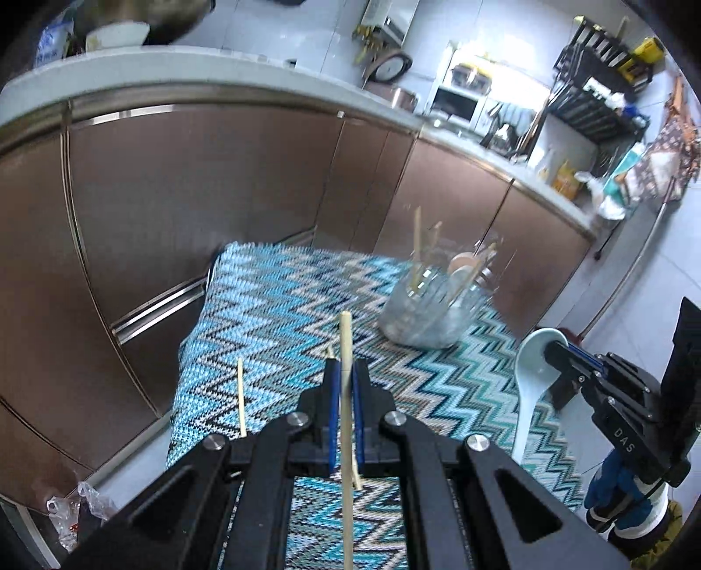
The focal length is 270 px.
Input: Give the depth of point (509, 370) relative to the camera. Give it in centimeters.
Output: Roughly 42.1 cm.
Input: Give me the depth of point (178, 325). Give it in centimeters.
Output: Roughly 43.5 cm.
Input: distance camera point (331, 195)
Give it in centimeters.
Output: Roughly 70.3 cm.
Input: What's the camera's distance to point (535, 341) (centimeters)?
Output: Roughly 16.1 cm.
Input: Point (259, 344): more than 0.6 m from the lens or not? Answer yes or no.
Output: No.
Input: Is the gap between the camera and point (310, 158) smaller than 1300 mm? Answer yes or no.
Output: Yes.
